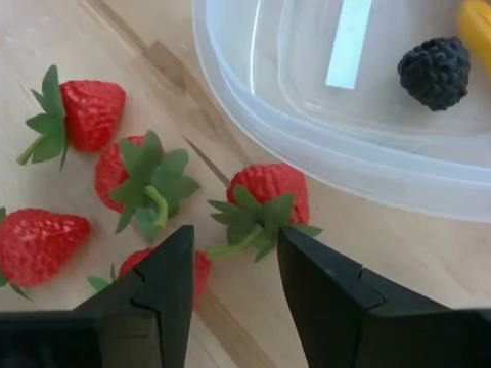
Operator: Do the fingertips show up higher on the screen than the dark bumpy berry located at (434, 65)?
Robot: No
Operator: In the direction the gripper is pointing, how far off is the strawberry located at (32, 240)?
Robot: Approx. 1.4cm
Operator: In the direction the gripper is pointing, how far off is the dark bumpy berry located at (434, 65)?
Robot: Approx. 3.6cm
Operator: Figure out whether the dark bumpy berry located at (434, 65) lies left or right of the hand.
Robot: Right
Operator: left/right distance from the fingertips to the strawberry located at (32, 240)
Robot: Left by 8.0cm
